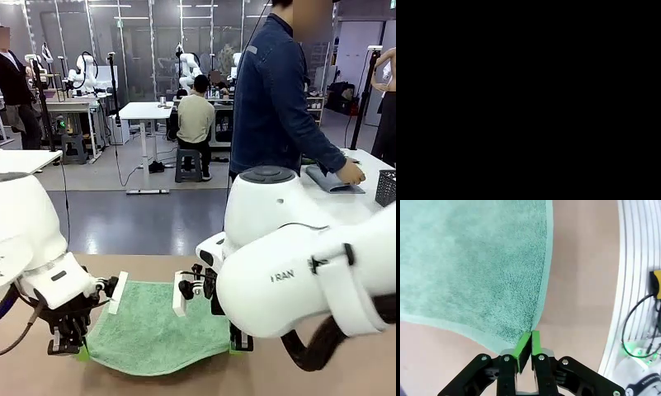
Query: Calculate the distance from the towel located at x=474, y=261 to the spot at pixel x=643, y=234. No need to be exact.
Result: That's roughly 45 centimetres.
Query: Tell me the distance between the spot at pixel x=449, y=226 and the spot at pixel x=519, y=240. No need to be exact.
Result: Straight line: 12 centimetres.
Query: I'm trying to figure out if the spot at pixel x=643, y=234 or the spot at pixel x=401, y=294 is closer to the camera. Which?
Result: Closer: the spot at pixel x=401, y=294
